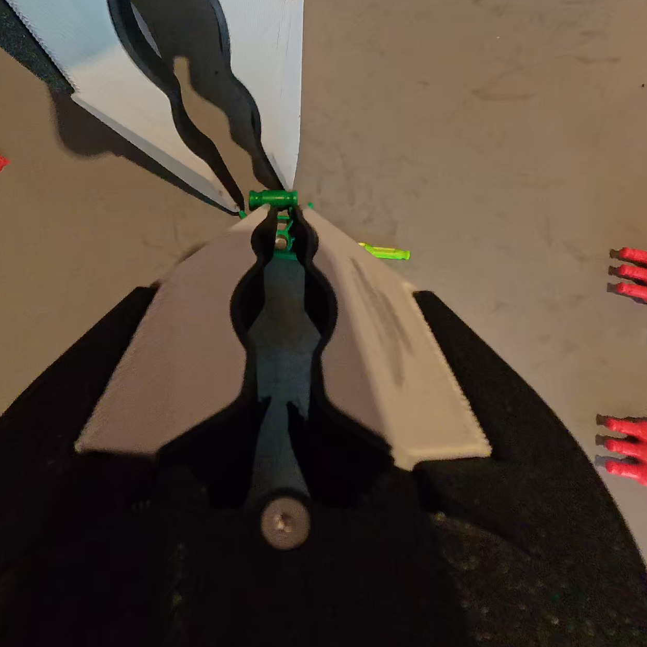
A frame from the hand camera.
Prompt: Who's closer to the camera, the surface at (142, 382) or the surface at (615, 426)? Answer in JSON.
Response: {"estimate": "surface at (142, 382)"}

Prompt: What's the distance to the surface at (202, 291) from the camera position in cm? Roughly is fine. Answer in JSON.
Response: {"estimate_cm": 9}

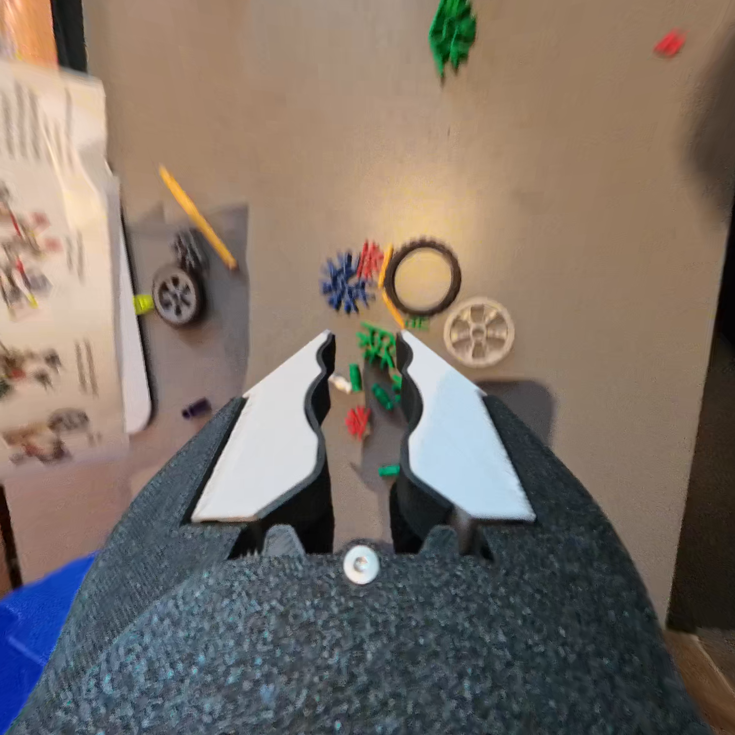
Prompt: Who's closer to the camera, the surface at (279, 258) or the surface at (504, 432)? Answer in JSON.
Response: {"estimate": "surface at (504, 432)"}

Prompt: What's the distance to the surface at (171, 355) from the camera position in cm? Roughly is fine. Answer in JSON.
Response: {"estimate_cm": 25}

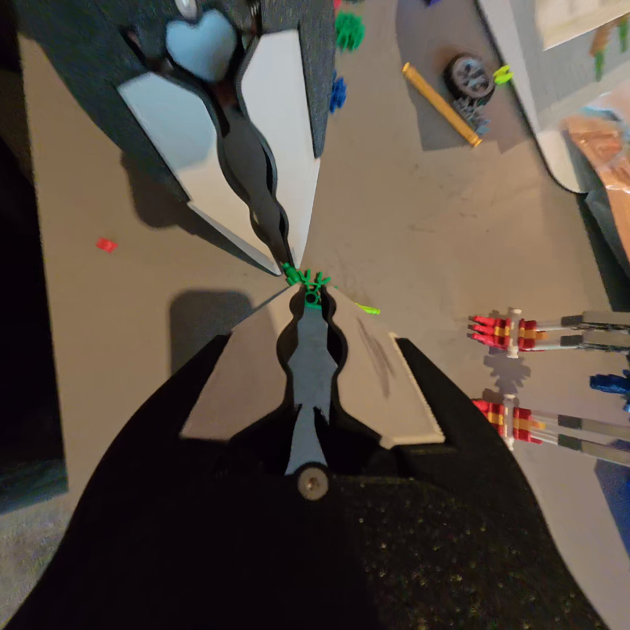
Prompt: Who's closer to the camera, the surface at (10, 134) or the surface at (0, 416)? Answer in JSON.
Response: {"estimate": "surface at (0, 416)"}

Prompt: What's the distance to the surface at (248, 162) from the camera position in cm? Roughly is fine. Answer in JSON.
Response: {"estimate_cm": 18}

